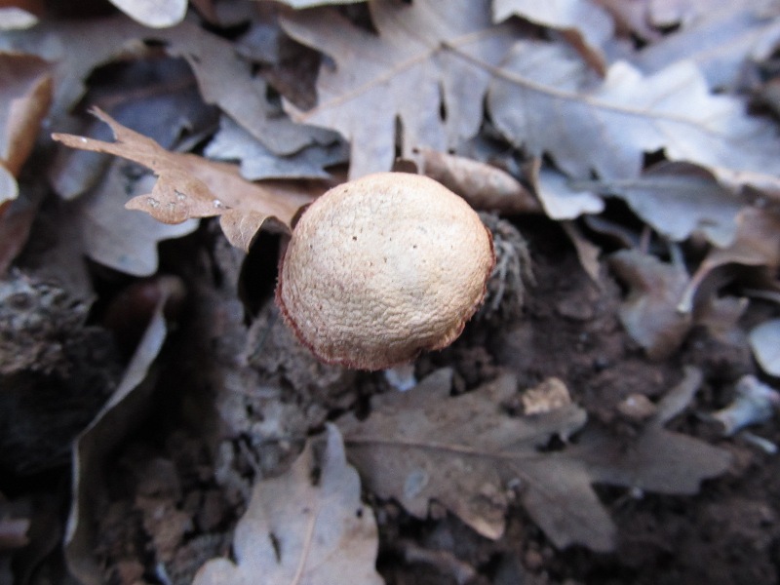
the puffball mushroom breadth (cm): 3.3
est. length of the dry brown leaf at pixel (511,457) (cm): 7.6
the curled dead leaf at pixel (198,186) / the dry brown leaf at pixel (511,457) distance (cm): 7.9
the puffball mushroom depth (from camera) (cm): 10.5
